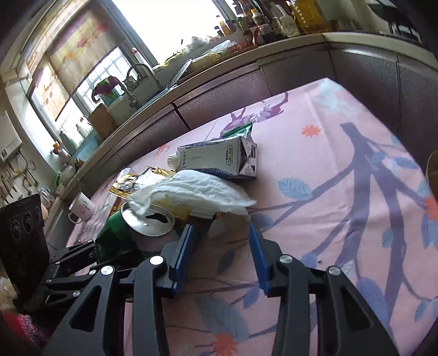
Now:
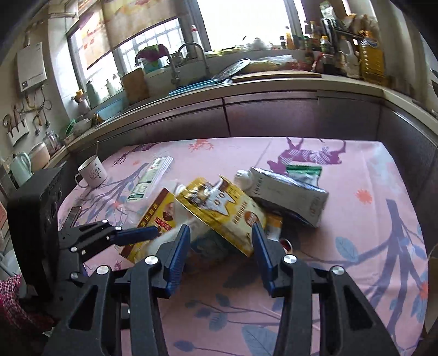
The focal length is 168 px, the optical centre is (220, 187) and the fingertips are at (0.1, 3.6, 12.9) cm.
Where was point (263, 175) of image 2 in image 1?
[185, 148]
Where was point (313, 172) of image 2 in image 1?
[244, 129]
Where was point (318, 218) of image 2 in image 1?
[242, 166]
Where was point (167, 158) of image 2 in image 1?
[127, 170]
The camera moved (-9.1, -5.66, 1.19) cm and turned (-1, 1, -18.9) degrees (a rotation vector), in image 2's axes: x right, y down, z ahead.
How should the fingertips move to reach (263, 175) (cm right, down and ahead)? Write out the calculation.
Same point in image 1: (185, 148)
Lens distortion: small
Without the rotation = (185, 148) rotated by (1, -1, 18.9) degrees = (197, 135)
Parallax in x = 197 - 263 = -66 px
Pixels from centre = 197 - 220 = -23 px
Depth = (focal length · move right - pixels from centre · move ahead) / parallax = (168 · (-9.1) - (-23) · 1.19) / (-66) = (-1528.8 - (-27.37)) / (-66) = -1501.43 / (-66) = 22.7 cm
Right of the camera ≈ 6.0 cm
Down from the camera ≈ -1.6 cm
Offset = (right, down, depth) - fingertips = (6.0, -1.6, 22.7) - (0.1, 3.6, 12.9) = (5.9, -5.2, 9.8) cm
If I closed now, would that point be between the fingertips? no
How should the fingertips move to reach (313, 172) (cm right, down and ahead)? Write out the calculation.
Same point in image 1: (244, 129)
Lens distortion: too large to triangulate
Estimated depth ≈ 24.7 cm
Right of the camera ≈ 15.4 cm
Down from the camera ≈ -2.4 cm
Offset = (right, down, depth) - fingertips = (15.4, -2.4, 24.7) - (0.1, 3.6, 12.9) = (15.3, -6.0, 11.8) cm
If I closed now, would that point be between the fingertips? no
